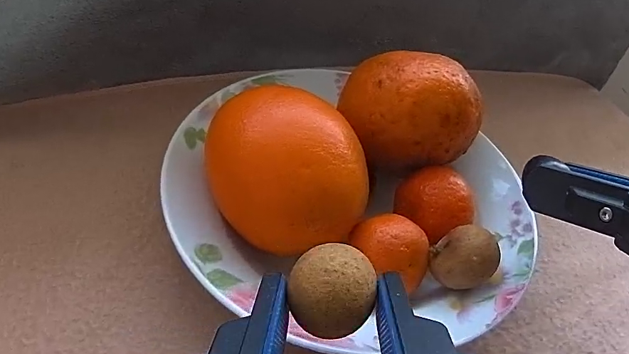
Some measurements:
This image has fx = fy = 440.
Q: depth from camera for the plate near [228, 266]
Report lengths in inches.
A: About 6.4 in.
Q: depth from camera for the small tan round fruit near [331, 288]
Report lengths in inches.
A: About 4.3 in.
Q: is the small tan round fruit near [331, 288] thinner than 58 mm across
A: Yes.
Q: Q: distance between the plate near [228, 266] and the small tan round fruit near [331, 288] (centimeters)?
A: About 6.5 cm.
